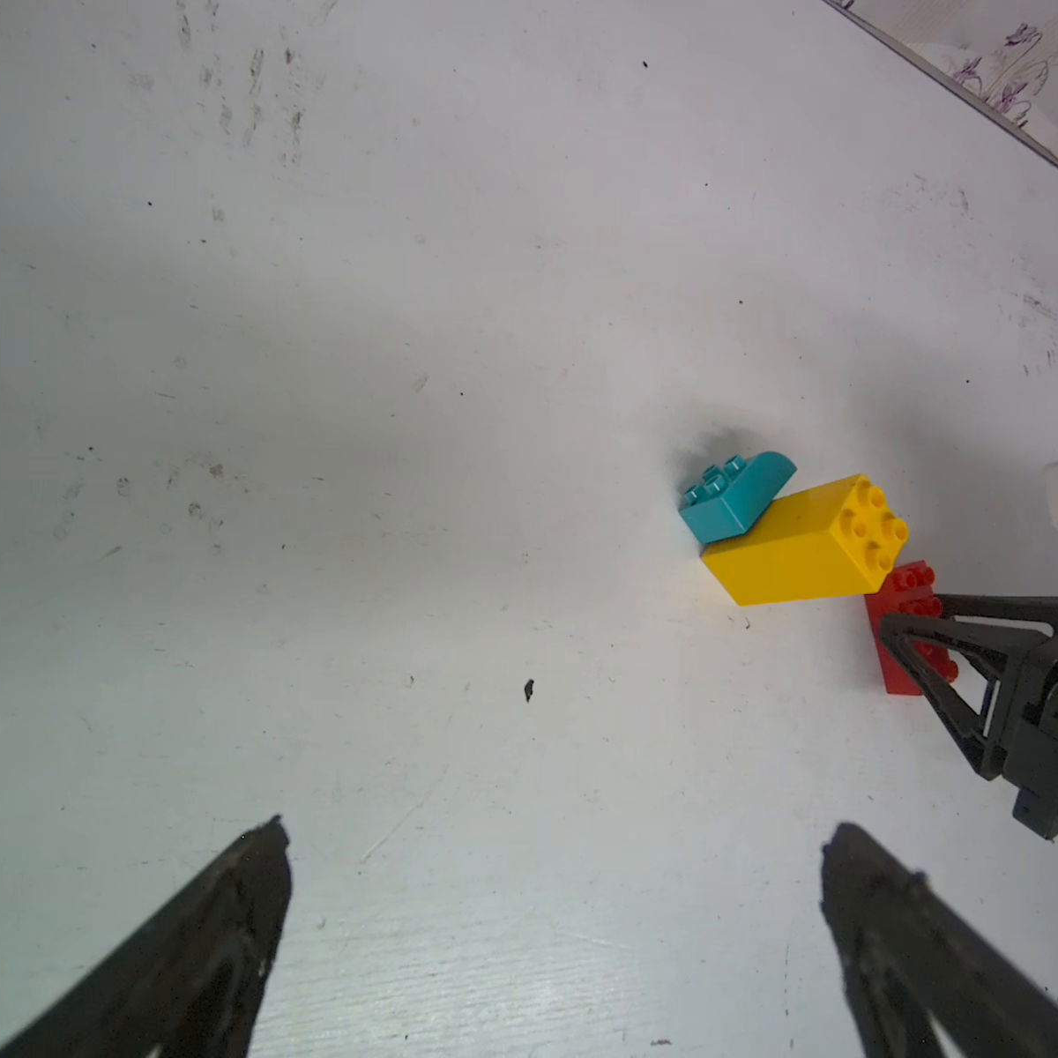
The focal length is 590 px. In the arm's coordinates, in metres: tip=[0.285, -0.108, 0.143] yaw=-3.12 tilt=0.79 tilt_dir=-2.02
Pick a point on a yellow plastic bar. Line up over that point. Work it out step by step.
Yellow plastic bar: at (800, 541)
Where the gripper would land: (399, 748)
Offset right in the picture ≈ 0.142 m
Offset up in the picture ≈ 0.072 m
Picture right, in the arm's axes = (cos(yaw), sin(yaw)) = (cos(-3.12), sin(-3.12)) = (-1.000, -0.022)
Picture up, in the arm's axes = (-sin(yaw), cos(yaw)) = (0.022, -1.000)
Move = offset right · picture right + offset up · picture up = 0.142 · (-1.000, -0.022) + 0.072 · (0.022, -1.000) = (-0.140, -0.075) m
Goal = tip + move = (0.285, -0.108) + (-0.140, -0.075) = (0.145, -0.183) m
Distance to move = √((-0.140)² + (-0.075)²) = 0.159 m
Lined up before moving (within 0.02 m)? 0.159 ≥ 0.02, so no
